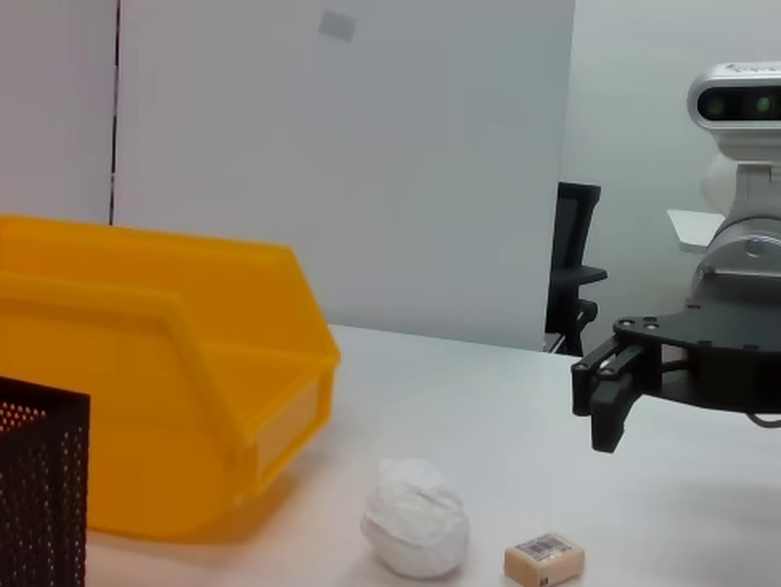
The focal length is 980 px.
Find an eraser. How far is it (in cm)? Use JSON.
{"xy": [543, 557], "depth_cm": 44.7}
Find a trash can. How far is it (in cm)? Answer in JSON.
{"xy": [127, 364], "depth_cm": 44.0}
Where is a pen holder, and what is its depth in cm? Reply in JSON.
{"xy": [5, 481], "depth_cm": 29.2}
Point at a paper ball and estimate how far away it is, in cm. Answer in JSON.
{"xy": [417, 517], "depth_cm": 45.4}
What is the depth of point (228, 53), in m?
0.868
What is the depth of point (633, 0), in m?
2.740
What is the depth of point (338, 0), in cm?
84.7
